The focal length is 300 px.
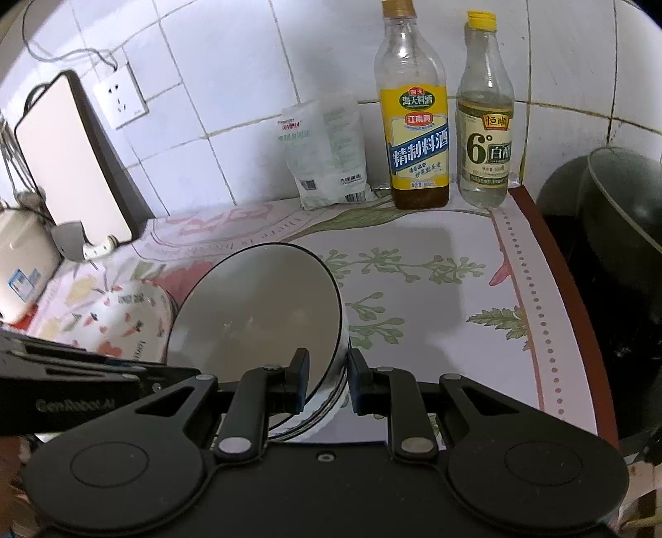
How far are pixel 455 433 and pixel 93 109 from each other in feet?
1.986

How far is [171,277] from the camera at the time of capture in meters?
0.392

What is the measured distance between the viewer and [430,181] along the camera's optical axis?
0.339 meters

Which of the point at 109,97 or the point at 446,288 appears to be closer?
the point at 446,288

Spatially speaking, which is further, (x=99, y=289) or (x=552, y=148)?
(x=99, y=289)

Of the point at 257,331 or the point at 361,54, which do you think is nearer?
the point at 257,331

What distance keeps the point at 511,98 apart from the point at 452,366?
29.1cm

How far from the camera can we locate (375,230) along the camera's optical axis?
362 mm

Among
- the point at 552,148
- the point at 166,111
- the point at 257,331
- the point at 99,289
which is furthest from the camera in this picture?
the point at 99,289

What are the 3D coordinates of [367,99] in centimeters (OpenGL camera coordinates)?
(5.3, 23.1, -33.0)

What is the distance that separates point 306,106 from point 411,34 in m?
0.156

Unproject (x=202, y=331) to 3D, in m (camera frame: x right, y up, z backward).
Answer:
(-0.077, -0.029, -0.181)

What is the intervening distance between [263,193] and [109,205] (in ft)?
0.970

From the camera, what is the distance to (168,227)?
48.4 centimetres

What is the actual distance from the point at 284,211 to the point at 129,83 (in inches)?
12.77

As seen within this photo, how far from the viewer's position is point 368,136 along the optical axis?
362 mm

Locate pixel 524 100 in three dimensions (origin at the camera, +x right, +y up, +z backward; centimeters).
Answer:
(25.6, 23.7, -27.7)

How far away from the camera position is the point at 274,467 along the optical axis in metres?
0.051

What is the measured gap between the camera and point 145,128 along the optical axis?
0.378 meters

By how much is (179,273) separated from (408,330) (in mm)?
309

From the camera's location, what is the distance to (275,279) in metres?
0.177

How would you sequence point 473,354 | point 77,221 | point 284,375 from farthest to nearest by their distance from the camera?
point 77,221
point 473,354
point 284,375

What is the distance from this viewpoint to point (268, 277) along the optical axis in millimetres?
179
